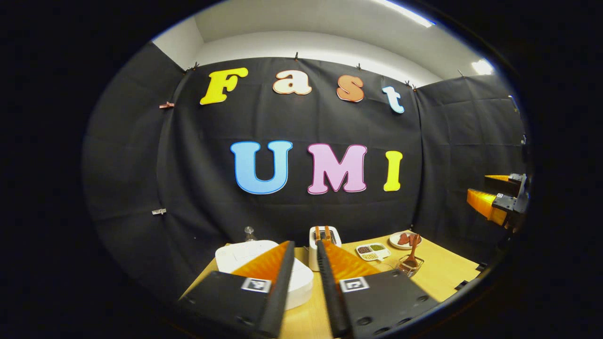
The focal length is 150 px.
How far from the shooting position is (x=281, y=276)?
0.251ft

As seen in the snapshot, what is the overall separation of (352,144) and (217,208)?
85.8cm

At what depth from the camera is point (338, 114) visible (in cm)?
79.5

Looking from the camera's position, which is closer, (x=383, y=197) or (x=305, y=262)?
(x=305, y=262)

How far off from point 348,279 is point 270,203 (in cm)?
73.6

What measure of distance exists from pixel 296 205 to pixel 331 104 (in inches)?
26.82

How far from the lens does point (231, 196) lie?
2.396ft

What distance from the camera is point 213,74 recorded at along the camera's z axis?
67.5 cm

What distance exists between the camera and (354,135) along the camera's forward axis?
80.8 centimetres

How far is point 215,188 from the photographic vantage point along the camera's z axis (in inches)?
28.14

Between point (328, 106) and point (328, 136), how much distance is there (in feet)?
0.68

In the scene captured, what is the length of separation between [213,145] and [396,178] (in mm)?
1128

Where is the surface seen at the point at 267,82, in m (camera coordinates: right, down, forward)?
(-0.212, -0.620, 0.737)

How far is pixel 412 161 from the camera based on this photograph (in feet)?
2.85

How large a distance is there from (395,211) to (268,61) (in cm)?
144.2

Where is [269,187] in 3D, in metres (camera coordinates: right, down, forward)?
(-0.172, 0.087, 0.758)

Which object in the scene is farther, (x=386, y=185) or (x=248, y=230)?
(x=386, y=185)

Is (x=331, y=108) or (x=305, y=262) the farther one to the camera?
(x=331, y=108)

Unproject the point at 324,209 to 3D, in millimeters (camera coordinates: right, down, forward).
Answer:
(119, 230, 798)

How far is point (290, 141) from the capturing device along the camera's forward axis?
2.518 ft

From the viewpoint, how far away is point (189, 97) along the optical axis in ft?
2.17
